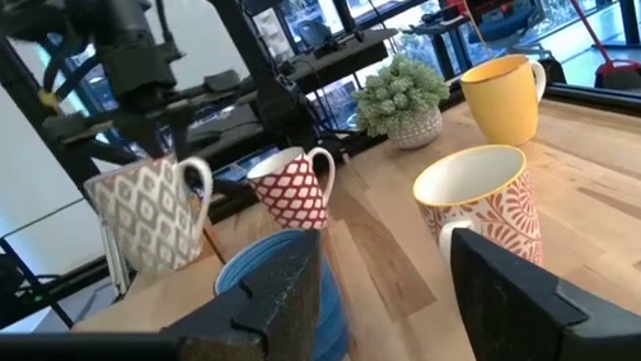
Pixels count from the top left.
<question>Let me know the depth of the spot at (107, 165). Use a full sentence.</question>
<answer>The photo places the spot at (107, 165) at a depth of 0.738 meters.</answer>
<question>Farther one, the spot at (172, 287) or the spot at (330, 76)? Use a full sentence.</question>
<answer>Ranking the spot at (172, 287) and the spot at (330, 76) by depth, the farther comes out as the spot at (330, 76).</answer>
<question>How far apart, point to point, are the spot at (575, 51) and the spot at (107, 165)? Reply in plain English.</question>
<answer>Straight-line distance, the spot at (575, 51) to the spot at (107, 165): 3.721 meters.</answer>
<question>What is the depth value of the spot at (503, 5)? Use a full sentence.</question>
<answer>Seen from the camera, the spot at (503, 5) lies at a depth of 2.295 meters.</answer>
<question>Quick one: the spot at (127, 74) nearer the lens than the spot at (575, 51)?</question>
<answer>Yes</answer>
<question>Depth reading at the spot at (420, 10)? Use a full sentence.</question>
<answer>In this image, the depth of the spot at (420, 10) is roughly 3.410 meters.</answer>
